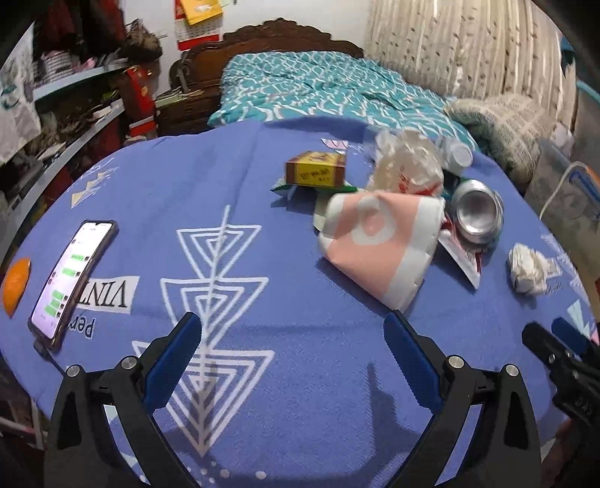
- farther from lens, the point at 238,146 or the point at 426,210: The point at 238,146
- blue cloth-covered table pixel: 240,180
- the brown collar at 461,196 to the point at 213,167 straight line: Not in view
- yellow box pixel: 317,171
